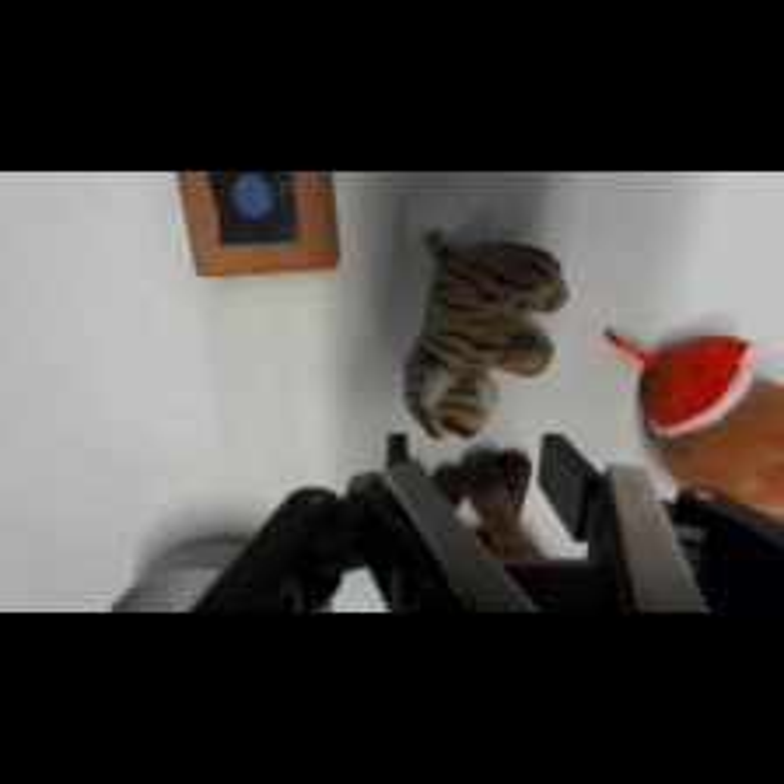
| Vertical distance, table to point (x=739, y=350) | 40 mm. |
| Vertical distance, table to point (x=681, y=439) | 50 mm. |
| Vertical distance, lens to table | 321 mm. |
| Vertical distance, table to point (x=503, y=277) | 61 mm. |
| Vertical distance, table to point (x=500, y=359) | 59 mm. |
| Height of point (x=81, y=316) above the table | 0 mm. |
